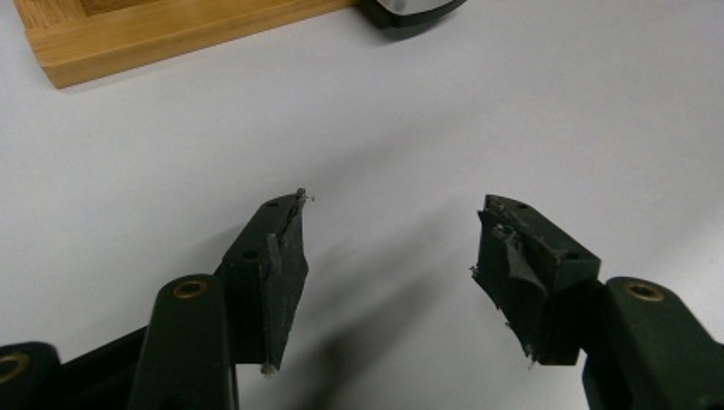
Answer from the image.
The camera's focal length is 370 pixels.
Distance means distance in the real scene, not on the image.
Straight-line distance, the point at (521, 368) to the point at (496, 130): 3.8 inches.
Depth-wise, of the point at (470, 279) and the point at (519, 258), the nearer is the point at (519, 258).
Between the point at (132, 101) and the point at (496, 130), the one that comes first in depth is the point at (132, 101).
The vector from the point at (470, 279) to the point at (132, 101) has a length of 5.5 inches.
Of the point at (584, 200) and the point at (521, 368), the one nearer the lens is the point at (521, 368).
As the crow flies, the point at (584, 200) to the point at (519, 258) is 3.7 inches.
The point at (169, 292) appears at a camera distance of 2.6 inches.
